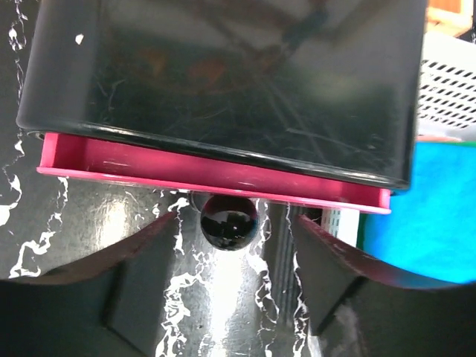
> In comparison with the dark round knob, is the blue cloth at (427,237) positioned left or right in the photo?
right
> width of the dark round knob more than 60 millimeters? Yes or no?
No.
> The dark round knob doesn't move, so does the blue cloth at (427,237) have to travel farther from the camera or closer to the camera to get to it?
closer
